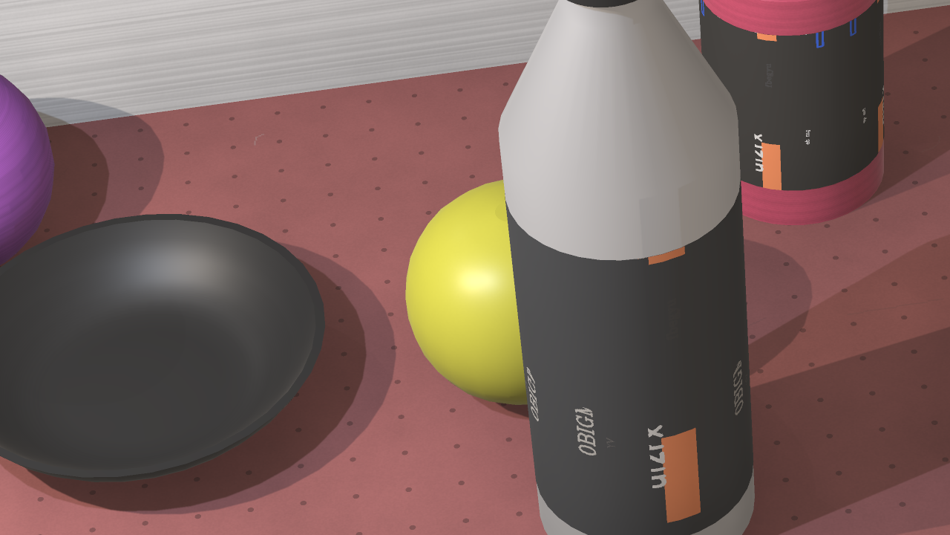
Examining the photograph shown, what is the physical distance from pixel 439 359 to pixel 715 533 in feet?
0.34

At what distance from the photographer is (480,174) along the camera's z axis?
1.07 m

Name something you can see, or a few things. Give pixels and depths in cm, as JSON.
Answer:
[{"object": "bowl", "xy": [149, 345], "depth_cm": 101.6}]

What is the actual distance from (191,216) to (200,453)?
11.2 cm

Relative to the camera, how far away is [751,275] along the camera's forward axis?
102.1cm

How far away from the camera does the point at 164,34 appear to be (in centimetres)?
109.3

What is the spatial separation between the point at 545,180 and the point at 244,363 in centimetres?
20.1

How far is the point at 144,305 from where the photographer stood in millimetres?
1029

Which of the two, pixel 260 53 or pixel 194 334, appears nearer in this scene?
pixel 194 334

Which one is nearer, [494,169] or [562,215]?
[562,215]

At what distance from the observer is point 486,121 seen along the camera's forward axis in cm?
109.4

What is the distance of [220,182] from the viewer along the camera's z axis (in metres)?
1.08

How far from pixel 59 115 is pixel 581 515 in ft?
0.96

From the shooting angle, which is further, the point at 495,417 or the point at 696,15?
the point at 696,15

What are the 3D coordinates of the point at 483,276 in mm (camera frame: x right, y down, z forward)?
(3, 3, 942)

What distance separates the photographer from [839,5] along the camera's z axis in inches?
38.68

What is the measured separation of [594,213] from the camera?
833mm

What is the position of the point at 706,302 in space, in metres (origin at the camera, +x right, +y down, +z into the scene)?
(0.064, 0.009, 0.862)
